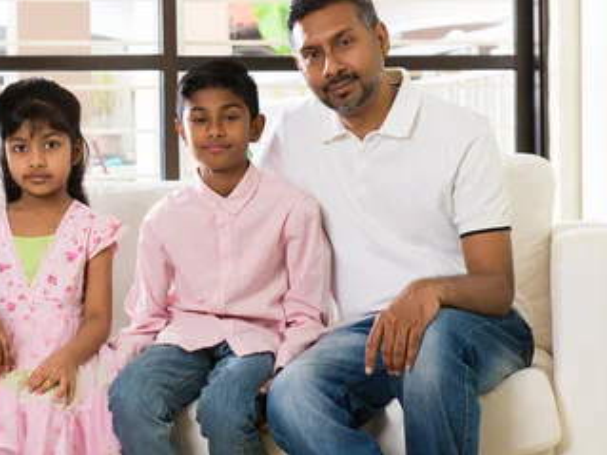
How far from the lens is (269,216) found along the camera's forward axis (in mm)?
2518

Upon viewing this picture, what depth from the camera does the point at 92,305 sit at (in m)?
2.48

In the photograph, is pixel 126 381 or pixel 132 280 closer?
pixel 126 381

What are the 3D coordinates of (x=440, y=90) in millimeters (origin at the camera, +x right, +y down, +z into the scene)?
(369, -370, 4047)

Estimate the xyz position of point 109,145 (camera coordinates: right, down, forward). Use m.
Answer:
(-0.55, -0.23, 4.17)

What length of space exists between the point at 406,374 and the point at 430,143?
0.42m

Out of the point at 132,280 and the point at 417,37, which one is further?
the point at 417,37

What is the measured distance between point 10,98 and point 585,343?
1054mm

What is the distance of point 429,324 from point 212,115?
0.51 meters

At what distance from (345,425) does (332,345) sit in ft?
0.57

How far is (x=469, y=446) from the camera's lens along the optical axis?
229 cm

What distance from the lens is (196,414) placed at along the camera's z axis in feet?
7.67

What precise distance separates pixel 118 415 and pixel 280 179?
525mm

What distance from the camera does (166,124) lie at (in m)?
3.74

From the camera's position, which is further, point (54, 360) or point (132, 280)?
point (132, 280)

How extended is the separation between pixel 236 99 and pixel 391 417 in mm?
590

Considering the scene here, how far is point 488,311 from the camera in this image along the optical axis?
240 centimetres

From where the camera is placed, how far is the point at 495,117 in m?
4.02

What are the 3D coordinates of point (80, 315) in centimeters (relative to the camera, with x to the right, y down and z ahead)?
(-38, 15, 249)

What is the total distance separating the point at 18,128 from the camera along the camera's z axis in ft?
8.23

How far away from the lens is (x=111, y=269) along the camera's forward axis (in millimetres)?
2520

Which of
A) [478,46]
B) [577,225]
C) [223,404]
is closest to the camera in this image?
[223,404]

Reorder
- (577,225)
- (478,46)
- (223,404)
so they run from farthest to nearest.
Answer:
1. (478,46)
2. (577,225)
3. (223,404)
